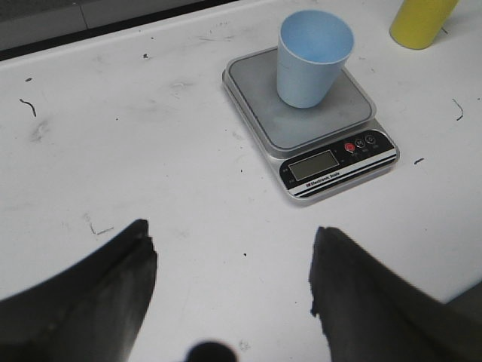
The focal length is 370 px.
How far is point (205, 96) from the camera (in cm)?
47.3
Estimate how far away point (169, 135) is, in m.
0.438
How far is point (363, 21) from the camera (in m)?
0.569
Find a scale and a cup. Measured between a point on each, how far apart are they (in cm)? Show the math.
Scale: pixel (325, 148), depth ≈ 41.7 cm
Cup: pixel (315, 44), depth ≈ 40.2 cm
Offset across the image ≈ 11.3 cm
Depth offset = 41.7 - 40.2 = 1.5 cm
Total distance = sqrt(offset across the image^2 + depth offset^2) = sqrt(11.3^2 + 1.5^2) = 11.4 cm
